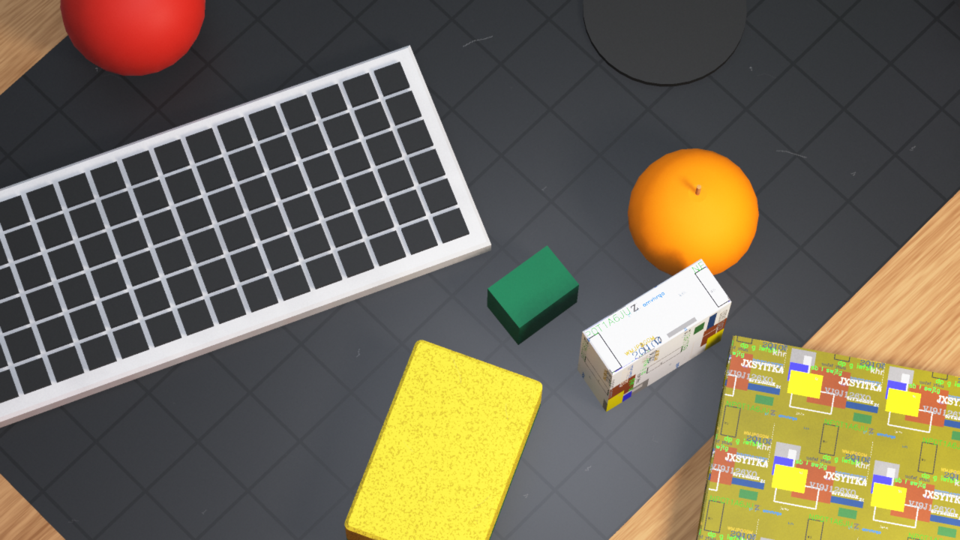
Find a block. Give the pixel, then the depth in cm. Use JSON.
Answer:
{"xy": [532, 295], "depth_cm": 166.7}

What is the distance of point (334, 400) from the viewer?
5.511ft

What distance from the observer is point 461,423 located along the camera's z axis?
163.8cm

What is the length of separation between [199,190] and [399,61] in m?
0.136

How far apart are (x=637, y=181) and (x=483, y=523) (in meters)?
0.213

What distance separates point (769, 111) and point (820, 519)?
0.823 feet

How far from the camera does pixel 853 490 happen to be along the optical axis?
1.634 m

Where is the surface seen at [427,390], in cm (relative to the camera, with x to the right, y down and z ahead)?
(-2.9, 6.6, 164.4)

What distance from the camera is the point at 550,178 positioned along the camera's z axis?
1.723 meters

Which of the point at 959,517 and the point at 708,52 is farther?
the point at 708,52

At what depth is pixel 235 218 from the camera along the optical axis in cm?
169.9

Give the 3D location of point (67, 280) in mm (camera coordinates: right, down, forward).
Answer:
(-230, 6, 1683)

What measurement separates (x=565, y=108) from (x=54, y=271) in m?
0.306

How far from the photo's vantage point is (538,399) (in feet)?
5.397

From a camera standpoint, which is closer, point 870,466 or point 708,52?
point 870,466

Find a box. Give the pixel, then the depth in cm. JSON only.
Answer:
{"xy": [653, 334], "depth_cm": 161.7}

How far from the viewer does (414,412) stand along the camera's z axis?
5.380 ft

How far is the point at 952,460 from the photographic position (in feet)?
5.381
